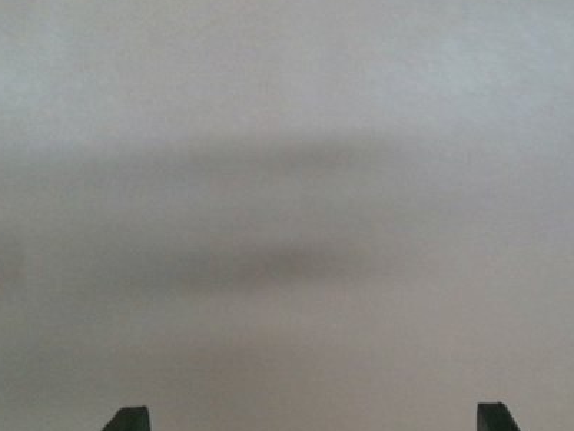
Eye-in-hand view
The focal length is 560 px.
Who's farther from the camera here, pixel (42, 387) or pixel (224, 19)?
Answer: pixel (42, 387)
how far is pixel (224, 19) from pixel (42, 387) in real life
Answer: 16.5 inches
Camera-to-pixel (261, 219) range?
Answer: 20.6 inches
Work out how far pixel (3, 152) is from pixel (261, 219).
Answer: 10.2 inches
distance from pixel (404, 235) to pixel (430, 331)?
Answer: 3.8 inches
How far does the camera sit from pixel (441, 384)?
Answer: 20.4 inches
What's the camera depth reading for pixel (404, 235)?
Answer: 19.6 inches
